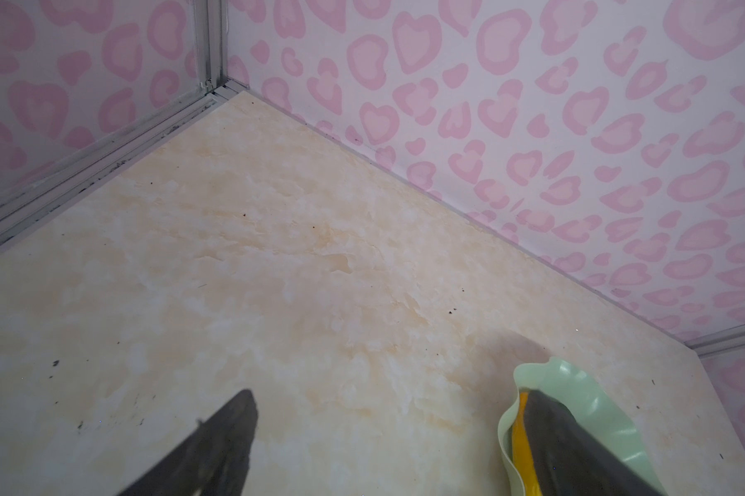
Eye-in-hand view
the glossy mint-green wavy-rimmed bowl at column 556, row 377 lateral side: Right
TCP to the glossy mint-green wavy-rimmed bowl at column 556, row 377 along tool axis: 187 mm
